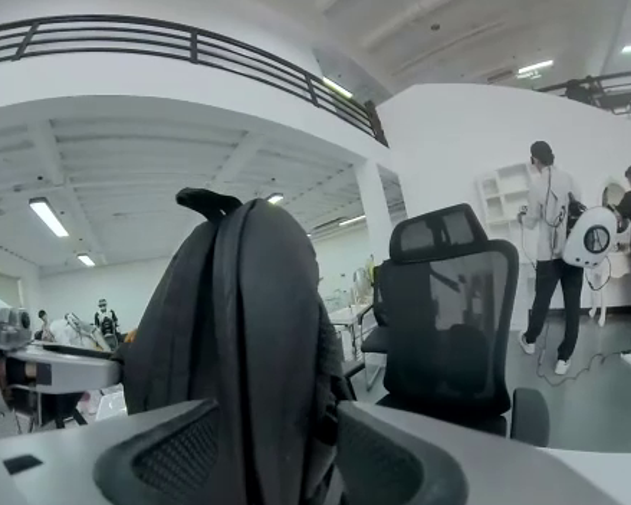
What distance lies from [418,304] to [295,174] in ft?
9.950

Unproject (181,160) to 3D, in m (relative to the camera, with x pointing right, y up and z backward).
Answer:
(-1.458, 1.097, -2.115)

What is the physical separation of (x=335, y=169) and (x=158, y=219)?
310.4cm

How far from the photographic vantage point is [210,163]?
237.9 centimetres

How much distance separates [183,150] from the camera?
1.971 meters

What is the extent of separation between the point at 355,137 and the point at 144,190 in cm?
283.6

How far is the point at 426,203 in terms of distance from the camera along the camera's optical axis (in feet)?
10.267

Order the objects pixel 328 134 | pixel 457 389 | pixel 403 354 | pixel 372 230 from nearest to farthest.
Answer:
pixel 457 389 → pixel 403 354 → pixel 328 134 → pixel 372 230

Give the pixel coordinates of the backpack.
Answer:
[237, 347]

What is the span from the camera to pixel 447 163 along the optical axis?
9.504 ft

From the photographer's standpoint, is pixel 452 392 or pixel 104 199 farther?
pixel 104 199

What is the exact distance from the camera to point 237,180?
2.999 m

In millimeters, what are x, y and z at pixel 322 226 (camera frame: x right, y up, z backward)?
(215, 759, -6396)

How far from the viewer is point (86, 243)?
2.723 metres

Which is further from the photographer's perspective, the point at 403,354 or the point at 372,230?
the point at 372,230

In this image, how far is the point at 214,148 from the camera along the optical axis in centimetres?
214.9

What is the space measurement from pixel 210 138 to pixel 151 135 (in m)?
0.580

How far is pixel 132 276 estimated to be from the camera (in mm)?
4171
